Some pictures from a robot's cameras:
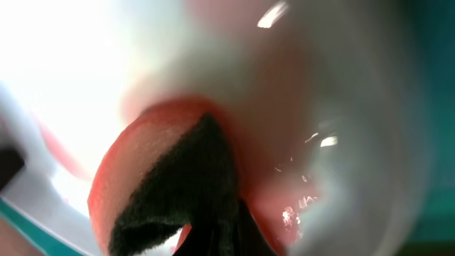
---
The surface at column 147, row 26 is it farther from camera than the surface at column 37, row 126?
no

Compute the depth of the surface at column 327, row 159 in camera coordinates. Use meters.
approximately 0.084 metres

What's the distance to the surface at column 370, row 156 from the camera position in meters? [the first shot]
approximately 0.078 metres

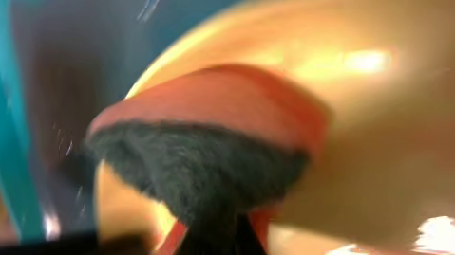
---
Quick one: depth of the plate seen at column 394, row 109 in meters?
approximately 0.074 metres

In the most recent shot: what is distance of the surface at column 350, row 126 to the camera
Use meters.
approximately 0.081 metres

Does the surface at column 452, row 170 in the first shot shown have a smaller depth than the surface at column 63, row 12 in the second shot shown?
yes

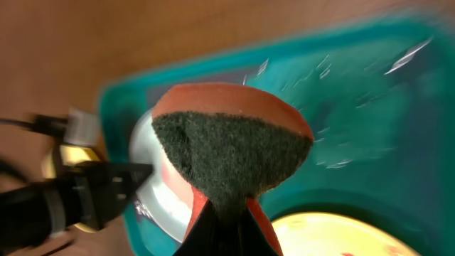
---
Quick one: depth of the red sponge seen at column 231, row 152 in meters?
approximately 0.076 metres

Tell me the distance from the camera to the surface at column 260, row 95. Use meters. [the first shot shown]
approximately 0.077 metres

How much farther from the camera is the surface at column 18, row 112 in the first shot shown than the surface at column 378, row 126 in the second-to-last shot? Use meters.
0.042 metres

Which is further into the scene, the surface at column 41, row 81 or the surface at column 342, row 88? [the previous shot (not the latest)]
the surface at column 41, row 81

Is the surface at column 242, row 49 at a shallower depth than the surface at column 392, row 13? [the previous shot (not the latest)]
no

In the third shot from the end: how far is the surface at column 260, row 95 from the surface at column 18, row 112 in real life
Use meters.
approximately 0.127 metres

